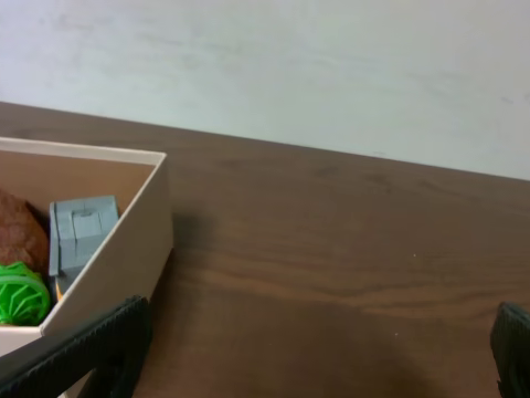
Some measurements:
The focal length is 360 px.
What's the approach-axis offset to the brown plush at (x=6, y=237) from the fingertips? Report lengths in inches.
5.5 inches

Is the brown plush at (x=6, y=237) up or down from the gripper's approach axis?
down

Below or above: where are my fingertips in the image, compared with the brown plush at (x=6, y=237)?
below

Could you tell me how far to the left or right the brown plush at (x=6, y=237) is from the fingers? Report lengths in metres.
left: 0.215 metres

